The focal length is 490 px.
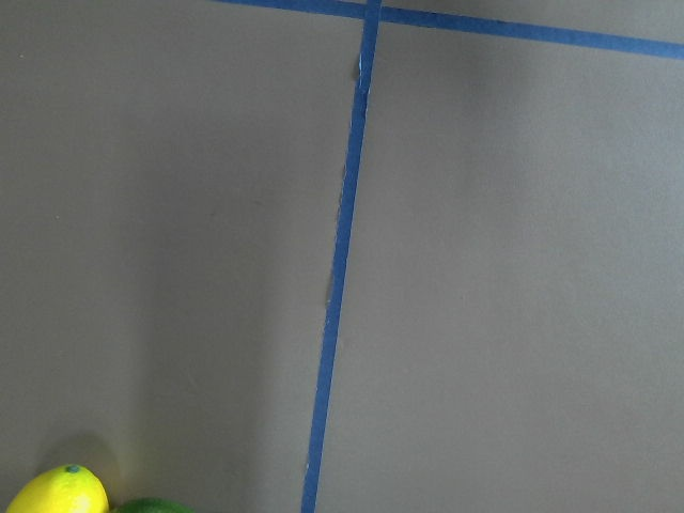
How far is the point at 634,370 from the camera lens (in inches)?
13.83

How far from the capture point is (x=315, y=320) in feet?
1.150

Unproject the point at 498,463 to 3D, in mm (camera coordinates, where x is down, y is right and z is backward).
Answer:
(150, 112, -356)

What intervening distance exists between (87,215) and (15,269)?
0.215 feet

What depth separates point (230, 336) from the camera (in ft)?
1.155

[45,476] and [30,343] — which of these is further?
[30,343]

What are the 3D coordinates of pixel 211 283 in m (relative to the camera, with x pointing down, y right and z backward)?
(0.020, -0.094, -0.350)

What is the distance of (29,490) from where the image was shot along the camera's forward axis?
32.3 cm

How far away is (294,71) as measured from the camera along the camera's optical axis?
0.341 metres

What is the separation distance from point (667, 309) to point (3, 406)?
481 mm

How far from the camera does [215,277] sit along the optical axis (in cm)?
35.0

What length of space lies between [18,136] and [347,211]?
9.34 inches

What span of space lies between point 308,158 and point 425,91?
9.3 centimetres

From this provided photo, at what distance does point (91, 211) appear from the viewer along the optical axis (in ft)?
1.143

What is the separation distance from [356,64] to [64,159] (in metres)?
0.215

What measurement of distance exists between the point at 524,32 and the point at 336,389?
280mm

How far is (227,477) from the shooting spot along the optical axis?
35.8 centimetres

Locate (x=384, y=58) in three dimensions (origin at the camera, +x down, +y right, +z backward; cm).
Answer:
(-13.5, 2.8, -34.0)

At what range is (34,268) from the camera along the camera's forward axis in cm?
35.1
